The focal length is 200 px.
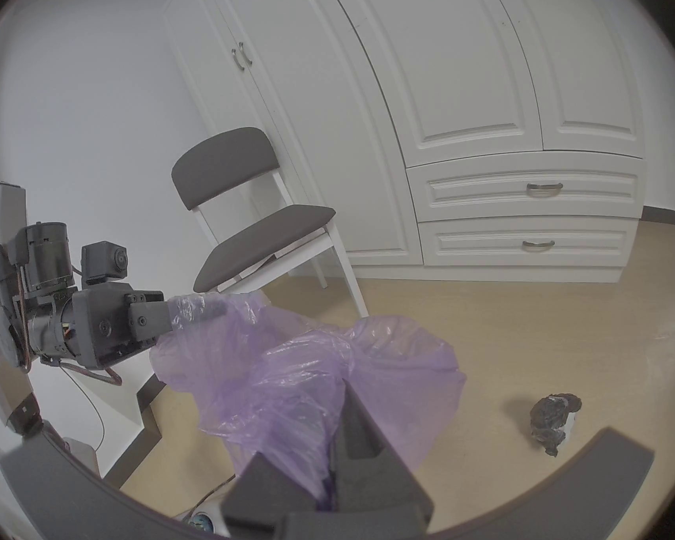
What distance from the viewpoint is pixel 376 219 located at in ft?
2.396

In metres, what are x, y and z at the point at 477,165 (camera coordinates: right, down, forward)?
(0.386, -0.285, 0.467)

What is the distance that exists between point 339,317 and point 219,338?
0.705m

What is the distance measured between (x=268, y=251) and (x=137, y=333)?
1.134 ft

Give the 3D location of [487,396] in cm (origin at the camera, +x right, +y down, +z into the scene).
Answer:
(37.1, 30.1, 38.6)

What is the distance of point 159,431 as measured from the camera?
20.58 inches

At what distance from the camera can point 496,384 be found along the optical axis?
15.61 inches

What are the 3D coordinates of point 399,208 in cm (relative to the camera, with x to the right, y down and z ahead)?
(21.0, -20.6, 66.4)

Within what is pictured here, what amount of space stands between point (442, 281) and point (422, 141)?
511 millimetres

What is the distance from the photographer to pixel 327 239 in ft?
1.705

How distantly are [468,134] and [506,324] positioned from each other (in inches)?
21.62

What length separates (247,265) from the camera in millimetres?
421

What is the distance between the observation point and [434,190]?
1.871ft

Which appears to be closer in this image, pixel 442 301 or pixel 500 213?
pixel 500 213

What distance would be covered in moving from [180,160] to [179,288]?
0.640m

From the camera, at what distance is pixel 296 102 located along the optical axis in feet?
1.833

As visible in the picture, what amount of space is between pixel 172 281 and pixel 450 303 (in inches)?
48.89

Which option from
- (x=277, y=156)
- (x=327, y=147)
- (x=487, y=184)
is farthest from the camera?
(x=277, y=156)

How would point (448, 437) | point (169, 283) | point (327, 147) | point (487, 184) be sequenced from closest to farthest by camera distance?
point (448, 437) < point (487, 184) < point (327, 147) < point (169, 283)

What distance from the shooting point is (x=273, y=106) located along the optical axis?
0.594 meters

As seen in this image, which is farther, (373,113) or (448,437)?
(373,113)

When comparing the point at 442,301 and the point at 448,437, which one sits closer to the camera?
the point at 448,437

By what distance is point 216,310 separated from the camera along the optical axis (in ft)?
0.414
